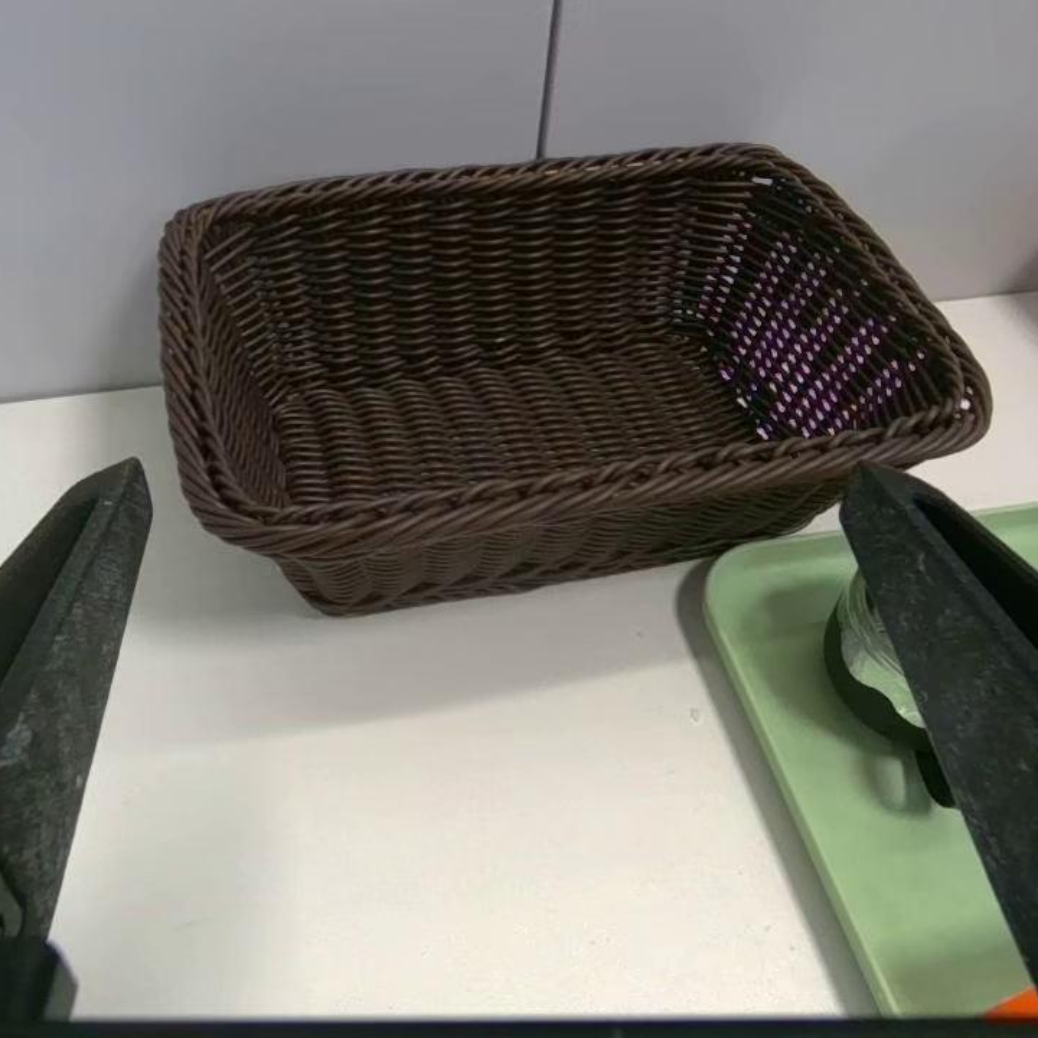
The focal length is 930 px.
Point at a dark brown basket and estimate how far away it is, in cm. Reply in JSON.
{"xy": [539, 372], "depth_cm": 47.6}
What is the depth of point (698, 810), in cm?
33.6
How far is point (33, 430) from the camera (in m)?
0.461
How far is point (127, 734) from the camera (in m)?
0.355
